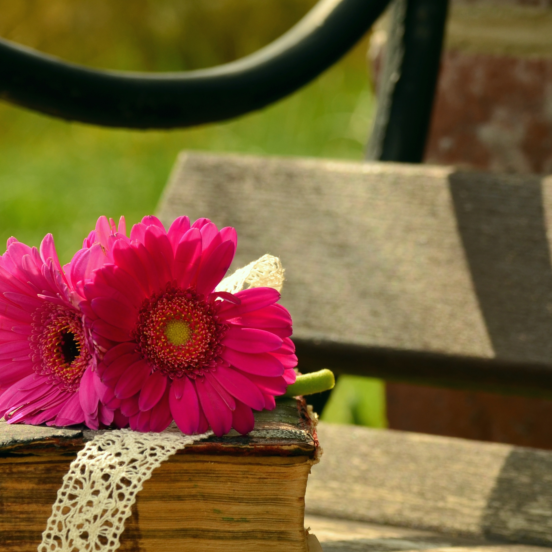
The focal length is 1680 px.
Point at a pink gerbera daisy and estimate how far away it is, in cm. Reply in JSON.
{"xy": [186, 330], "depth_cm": 74.3}
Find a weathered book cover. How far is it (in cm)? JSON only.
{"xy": [169, 509], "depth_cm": 73.0}
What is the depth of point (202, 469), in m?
0.725
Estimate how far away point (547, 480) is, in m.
1.075
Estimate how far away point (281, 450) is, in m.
0.720
